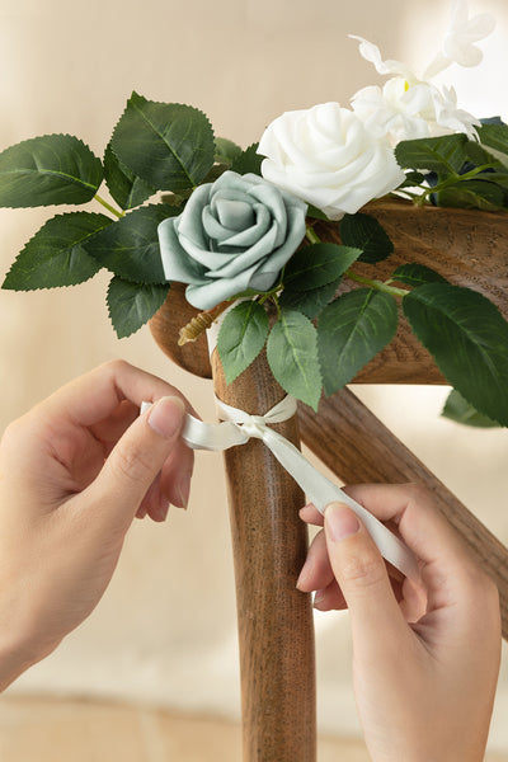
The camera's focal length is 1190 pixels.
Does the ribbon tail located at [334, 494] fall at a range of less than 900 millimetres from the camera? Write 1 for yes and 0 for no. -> 1
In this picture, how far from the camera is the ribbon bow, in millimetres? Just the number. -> 519
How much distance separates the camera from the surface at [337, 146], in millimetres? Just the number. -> 482
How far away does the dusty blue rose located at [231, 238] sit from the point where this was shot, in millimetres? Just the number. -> 469
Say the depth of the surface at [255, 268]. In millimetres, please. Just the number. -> 468
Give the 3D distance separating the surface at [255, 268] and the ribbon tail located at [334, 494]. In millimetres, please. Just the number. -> 114
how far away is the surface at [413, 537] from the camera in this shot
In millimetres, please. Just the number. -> 552
